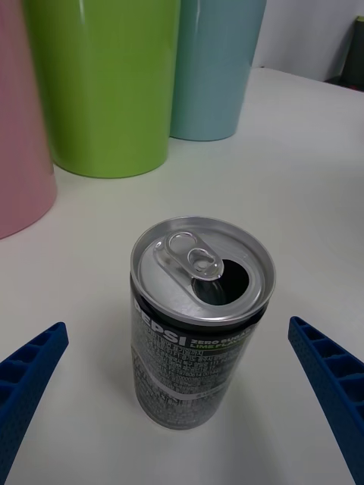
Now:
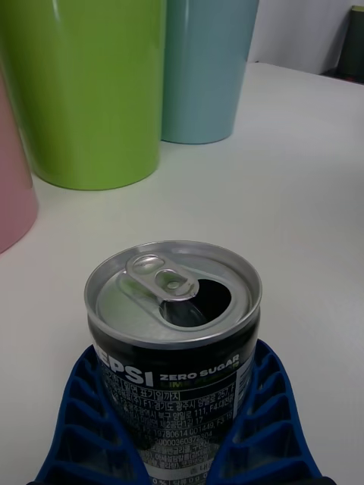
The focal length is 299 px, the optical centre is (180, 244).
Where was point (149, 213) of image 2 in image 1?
[157, 200]
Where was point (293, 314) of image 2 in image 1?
[286, 289]
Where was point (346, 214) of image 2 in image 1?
[339, 207]
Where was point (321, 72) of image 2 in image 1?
[325, 79]
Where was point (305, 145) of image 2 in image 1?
[305, 146]
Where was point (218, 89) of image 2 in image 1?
[224, 90]
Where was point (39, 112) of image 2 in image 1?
[62, 104]
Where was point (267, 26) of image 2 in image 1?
[273, 34]
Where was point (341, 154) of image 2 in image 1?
[338, 155]
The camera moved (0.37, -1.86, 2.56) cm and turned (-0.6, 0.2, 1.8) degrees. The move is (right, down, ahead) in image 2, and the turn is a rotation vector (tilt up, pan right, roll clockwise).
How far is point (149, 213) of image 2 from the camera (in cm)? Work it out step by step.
Match in image 1: (157, 200)
Lens distortion: small
Corrected for the turn = (157, 200) rotated by (0.6, -0.2, -1.8) degrees = (154, 198)
Parallax in y = 198 - 213 = -15 px
Pixels from centre = 198 - 244 = -46 px
Depth = (focal length · move down - pixels from centre · move ahead) / parallax = (299 · (-1.86) - (-46) · 2.56) / (-15) = (-556.14 - (-117.76)) / (-15) = -438.38 / (-15) = 29.2 cm
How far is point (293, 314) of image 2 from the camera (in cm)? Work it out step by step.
Match in image 1: (286, 289)
Lens distortion: small
Corrected for the turn = (286, 289) rotated by (0.6, -0.2, -1.8) degrees = (286, 282)
Parallax in y = 282 - 314 = -32 px
Pixels from centre = 282 - 244 = 38 px
Depth = (focal length · move down - pixels from centre · move ahead) / parallax = (299 · (-1.86) - 38 · 2.56) / (-32) = (-556.14 - 97.28) / (-32) = -653.42 / (-32) = 20.4 cm
